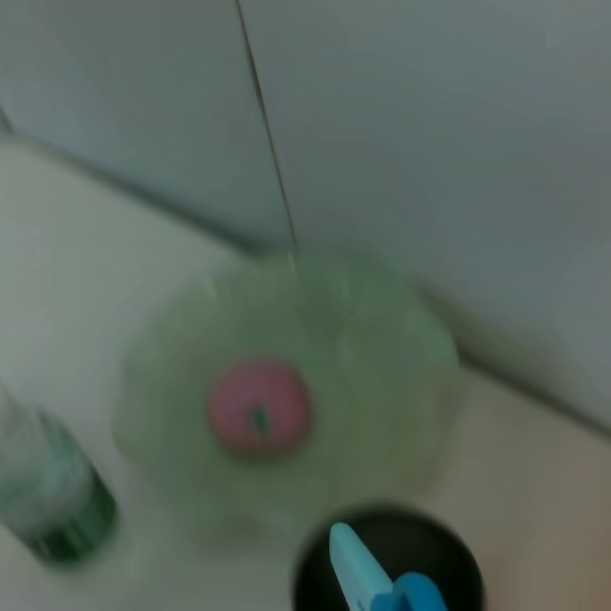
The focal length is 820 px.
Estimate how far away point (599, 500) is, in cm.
47.1
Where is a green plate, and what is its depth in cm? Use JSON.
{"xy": [362, 354], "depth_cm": 56.6}
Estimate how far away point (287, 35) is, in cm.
47.3
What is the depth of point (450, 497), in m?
0.492
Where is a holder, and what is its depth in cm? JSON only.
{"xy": [450, 572], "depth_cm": 36.8}
